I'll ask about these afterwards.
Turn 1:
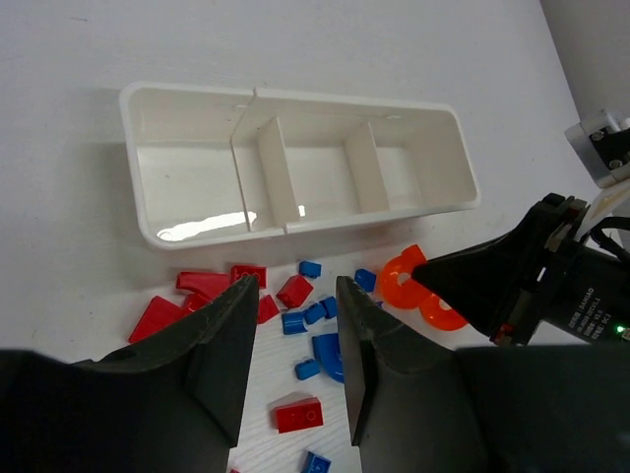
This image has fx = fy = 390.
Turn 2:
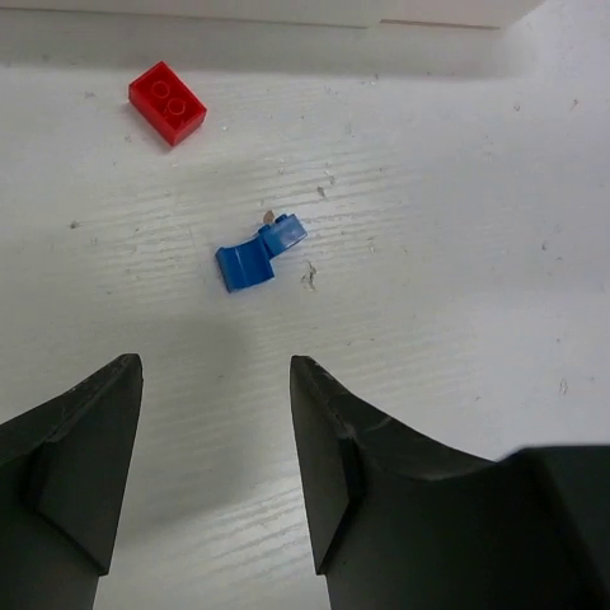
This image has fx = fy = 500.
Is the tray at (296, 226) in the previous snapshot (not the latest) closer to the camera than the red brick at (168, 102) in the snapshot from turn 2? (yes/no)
No
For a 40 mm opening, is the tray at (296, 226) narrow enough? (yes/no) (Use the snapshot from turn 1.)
No
